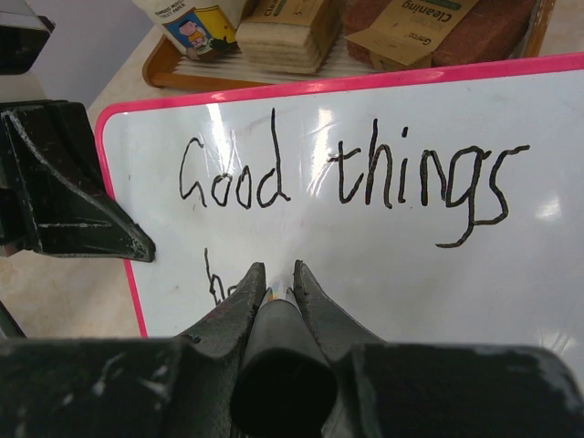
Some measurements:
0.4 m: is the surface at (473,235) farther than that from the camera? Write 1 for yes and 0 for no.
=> 0
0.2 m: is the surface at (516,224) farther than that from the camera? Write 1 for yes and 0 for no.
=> 0
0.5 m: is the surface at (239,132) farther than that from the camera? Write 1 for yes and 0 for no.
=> 0
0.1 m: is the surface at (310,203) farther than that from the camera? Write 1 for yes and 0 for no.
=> 1
